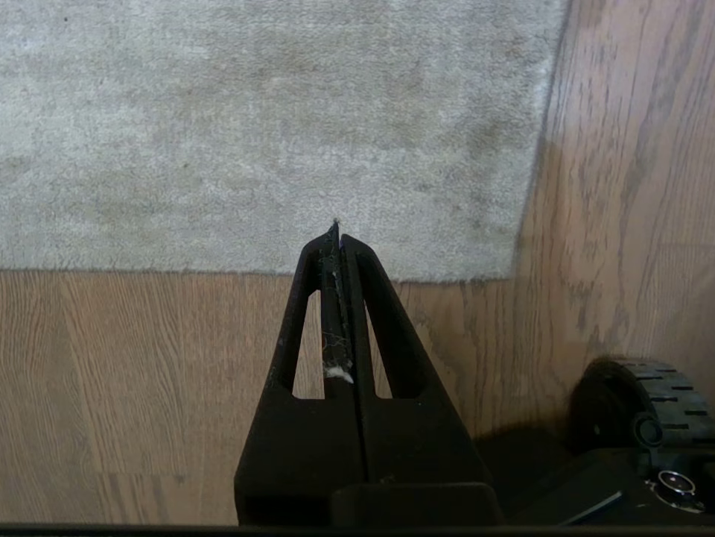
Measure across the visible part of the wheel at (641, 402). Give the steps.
Real size ≈ 13.4 cm
Opposite edges: (569, 405), (705, 400)
Apparent size = √((705 - 569)² + (405 - 400)²) = 136 px
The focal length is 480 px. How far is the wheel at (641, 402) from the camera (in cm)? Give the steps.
Distance from the camera = focal length × real size / apparent size = 480 × 13.4 / 136 = 47.3 cm
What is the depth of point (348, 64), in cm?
43.5
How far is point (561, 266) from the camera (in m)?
0.51
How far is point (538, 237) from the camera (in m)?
0.50
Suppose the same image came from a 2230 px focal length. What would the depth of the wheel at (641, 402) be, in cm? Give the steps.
Distance from the camera = focal length × real size / apparent size = 2230 × 13.4 / 136 = 219.7 cm
